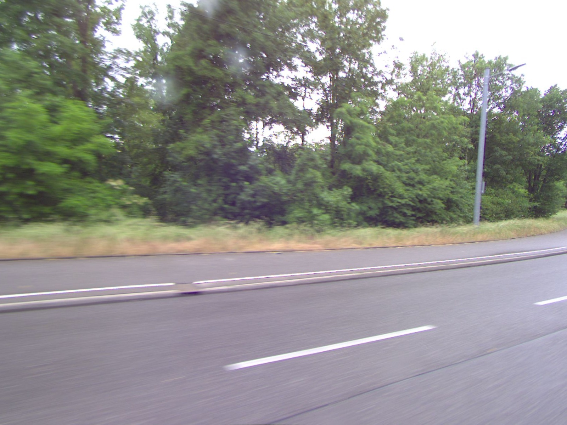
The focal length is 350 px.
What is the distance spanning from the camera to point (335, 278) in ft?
27.4

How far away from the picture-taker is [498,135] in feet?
108

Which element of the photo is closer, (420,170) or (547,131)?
(420,170)

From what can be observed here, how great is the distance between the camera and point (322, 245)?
11.9 meters

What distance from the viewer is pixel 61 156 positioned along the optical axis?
1356 cm

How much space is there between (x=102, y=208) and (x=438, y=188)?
16.4m

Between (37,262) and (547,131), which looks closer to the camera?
(37,262)

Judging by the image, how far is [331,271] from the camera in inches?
343

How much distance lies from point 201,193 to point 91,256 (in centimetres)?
635

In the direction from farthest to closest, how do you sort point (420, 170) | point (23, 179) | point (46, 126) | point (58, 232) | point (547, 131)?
point (547, 131) > point (420, 170) > point (46, 126) > point (23, 179) > point (58, 232)

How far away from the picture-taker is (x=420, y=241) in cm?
1478

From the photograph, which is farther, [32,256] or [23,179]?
[23,179]

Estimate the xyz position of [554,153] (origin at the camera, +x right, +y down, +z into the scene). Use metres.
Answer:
(29.80, -6.25, 40.07)

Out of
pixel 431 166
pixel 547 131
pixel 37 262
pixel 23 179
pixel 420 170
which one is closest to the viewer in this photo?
pixel 37 262

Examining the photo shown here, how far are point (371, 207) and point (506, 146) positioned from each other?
24.0 metres

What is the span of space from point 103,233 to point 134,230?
99 cm

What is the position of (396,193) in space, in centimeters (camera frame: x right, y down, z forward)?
(578, -92, 1821)

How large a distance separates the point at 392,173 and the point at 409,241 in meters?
5.10

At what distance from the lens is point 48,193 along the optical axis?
42.7 feet

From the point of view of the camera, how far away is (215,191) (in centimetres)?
1444

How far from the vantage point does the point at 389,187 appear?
17.7 m

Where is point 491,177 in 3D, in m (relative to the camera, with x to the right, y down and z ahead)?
(19.23, -3.14, 33.46)

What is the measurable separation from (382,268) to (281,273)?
2933 millimetres
